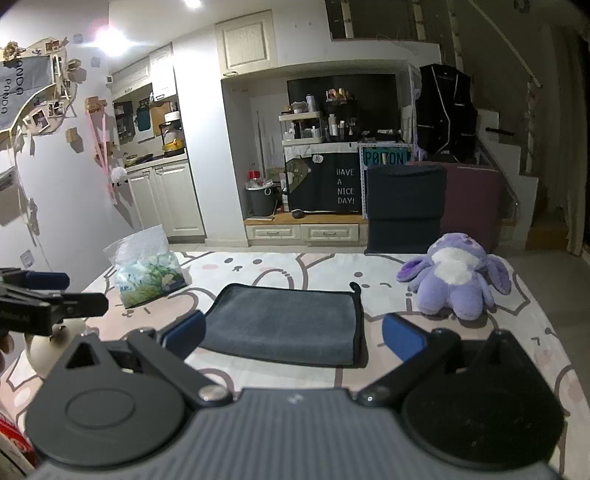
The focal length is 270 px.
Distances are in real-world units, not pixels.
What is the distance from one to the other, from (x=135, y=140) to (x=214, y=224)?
1640mm

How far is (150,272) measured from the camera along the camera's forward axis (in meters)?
0.577

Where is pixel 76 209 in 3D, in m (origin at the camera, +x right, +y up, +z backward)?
(-0.915, 0.172, -0.871)

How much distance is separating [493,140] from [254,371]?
218.2 centimetres

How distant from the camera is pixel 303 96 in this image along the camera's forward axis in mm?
2143

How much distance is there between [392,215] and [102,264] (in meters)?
1.358

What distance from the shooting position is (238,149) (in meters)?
2.196

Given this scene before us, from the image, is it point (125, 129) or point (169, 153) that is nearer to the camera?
point (169, 153)

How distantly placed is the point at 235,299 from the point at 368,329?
275 millimetres

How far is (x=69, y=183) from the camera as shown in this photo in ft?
2.703

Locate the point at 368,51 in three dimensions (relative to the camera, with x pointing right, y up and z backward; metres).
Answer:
(0.510, 1.380, -1.488)

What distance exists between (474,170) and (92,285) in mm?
2122

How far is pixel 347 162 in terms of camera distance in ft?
6.629

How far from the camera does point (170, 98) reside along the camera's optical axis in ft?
6.946

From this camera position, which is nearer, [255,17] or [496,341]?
[496,341]

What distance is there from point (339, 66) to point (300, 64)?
0.336 metres

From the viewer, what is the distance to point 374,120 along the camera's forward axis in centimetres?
210.8

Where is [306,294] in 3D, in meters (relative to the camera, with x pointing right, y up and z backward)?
(0.024, -0.089, -0.553)

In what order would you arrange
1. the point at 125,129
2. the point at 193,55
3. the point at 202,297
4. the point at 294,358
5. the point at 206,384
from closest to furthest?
the point at 206,384 → the point at 294,358 → the point at 202,297 → the point at 193,55 → the point at 125,129

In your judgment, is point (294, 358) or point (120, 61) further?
point (120, 61)

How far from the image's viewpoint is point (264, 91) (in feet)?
7.227

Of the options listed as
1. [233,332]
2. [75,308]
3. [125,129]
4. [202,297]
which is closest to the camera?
[75,308]

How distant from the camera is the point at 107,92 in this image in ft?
2.988
